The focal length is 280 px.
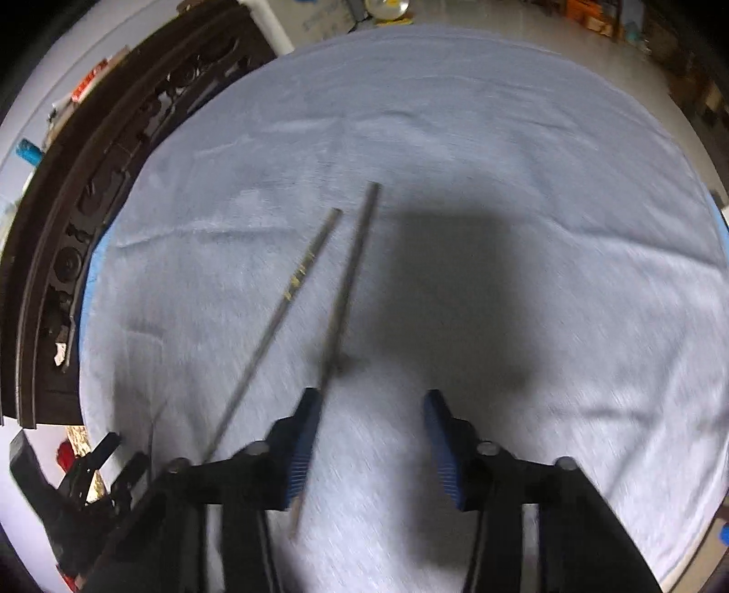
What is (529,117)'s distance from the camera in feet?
0.531

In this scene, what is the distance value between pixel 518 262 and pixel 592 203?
0.087 meters

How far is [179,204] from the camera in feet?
0.777

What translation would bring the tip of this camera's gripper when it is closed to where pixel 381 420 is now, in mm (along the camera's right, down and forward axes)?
(5, 18, 18)

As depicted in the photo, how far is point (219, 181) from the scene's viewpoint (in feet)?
0.735

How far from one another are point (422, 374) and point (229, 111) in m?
0.396

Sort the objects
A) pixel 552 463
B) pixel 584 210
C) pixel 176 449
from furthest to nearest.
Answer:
pixel 176 449, pixel 584 210, pixel 552 463

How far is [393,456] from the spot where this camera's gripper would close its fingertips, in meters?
0.042

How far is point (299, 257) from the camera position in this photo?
180 mm

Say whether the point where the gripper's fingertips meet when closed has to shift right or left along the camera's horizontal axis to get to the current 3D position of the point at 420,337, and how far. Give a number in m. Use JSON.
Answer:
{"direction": "right", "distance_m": 0.027}

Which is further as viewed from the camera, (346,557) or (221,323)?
(221,323)

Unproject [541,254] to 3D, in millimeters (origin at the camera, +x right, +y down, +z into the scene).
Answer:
(103, -40, 142)

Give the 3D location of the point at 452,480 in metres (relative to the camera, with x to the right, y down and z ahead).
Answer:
(0.027, 0.052, 0.078)

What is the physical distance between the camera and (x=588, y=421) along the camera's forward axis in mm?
117

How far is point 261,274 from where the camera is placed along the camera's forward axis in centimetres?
18.5

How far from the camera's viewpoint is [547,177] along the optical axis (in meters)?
0.150

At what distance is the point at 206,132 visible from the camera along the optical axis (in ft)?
0.862

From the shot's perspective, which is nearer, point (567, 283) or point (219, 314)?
point (567, 283)

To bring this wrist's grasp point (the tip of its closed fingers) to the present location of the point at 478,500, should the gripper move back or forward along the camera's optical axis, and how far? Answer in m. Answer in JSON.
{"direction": "back", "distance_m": 0.060}

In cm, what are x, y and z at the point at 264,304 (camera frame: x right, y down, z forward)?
(-7.1, -1.1, 18.0)

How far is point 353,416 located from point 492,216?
147 millimetres

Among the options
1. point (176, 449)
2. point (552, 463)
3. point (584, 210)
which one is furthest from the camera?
point (176, 449)

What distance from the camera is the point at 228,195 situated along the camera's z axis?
0.215 m

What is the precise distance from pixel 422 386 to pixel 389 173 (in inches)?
5.66

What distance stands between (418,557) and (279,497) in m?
0.119

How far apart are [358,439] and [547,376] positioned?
11.1 centimetres
